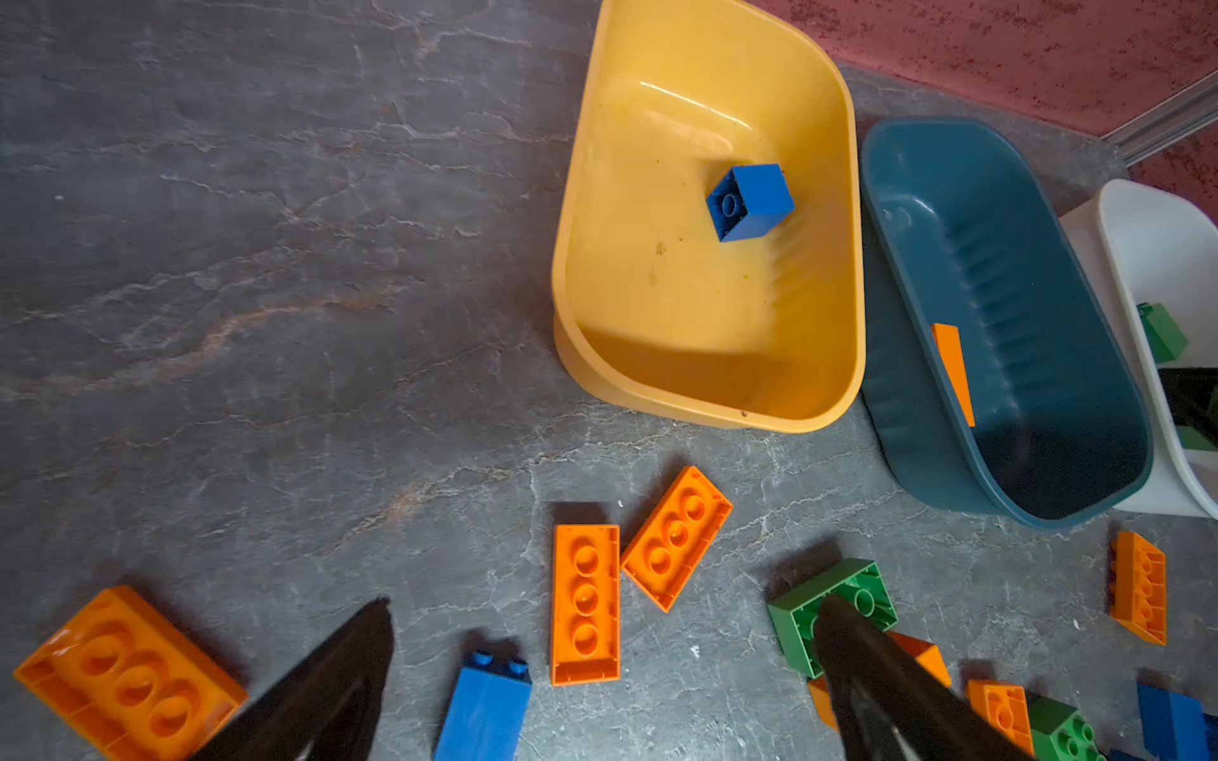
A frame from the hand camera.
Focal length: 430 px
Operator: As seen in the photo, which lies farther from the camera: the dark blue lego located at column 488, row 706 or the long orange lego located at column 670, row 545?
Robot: Of the dark blue lego located at column 488, row 706 and the long orange lego located at column 670, row 545, the one sitting further away is the long orange lego.
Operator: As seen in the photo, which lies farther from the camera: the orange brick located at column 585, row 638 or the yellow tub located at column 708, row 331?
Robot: Of the orange brick located at column 585, row 638 and the yellow tub located at column 708, row 331, the one sitting further away is the yellow tub.
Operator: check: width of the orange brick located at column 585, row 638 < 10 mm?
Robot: No.
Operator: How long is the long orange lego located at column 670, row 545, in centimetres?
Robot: The true length of the long orange lego located at column 670, row 545, not its pixel size, is 6.4 cm.
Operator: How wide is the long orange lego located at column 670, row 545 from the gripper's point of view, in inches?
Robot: The long orange lego located at column 670, row 545 has a width of 1.4 in.
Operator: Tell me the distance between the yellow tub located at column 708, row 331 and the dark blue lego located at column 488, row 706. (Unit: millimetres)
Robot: The segment joining the yellow tub located at column 708, row 331 and the dark blue lego located at column 488, row 706 has a length of 215 mm.
